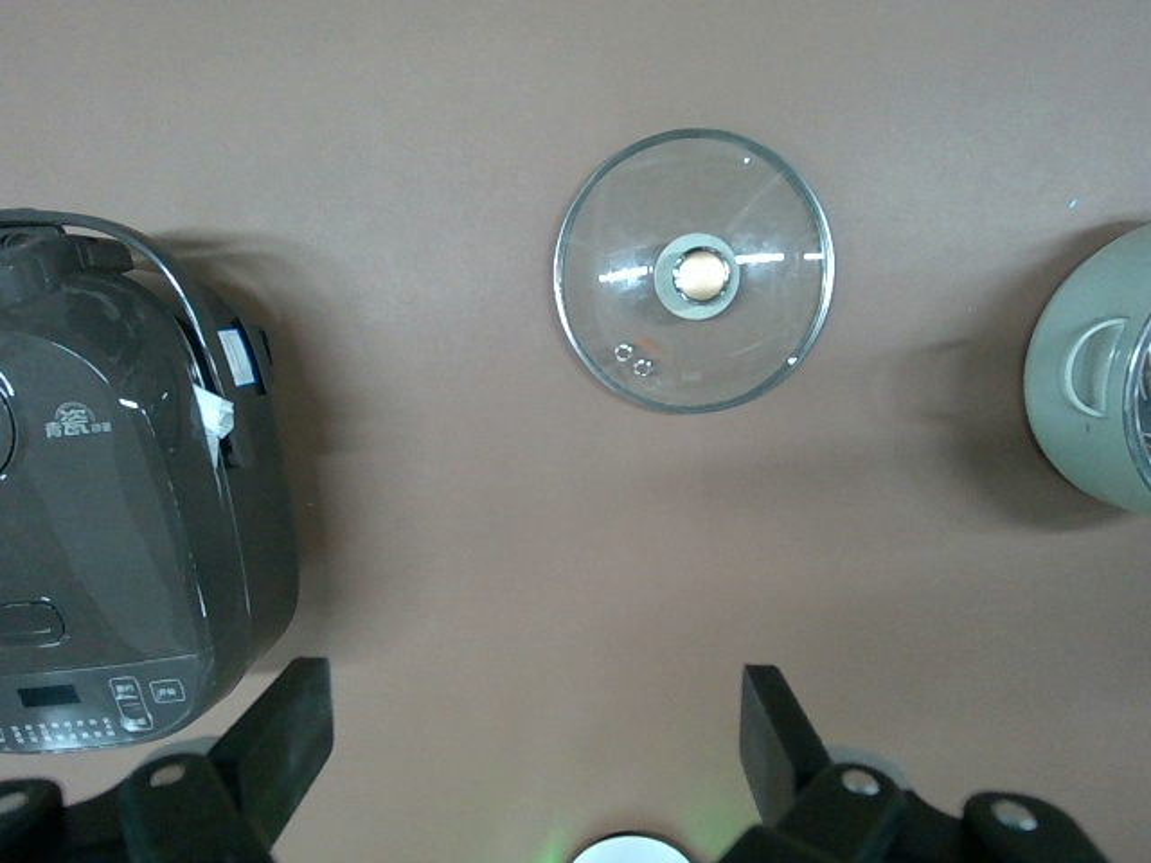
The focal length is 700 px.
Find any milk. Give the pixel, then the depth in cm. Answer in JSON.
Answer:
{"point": null, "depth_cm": null}
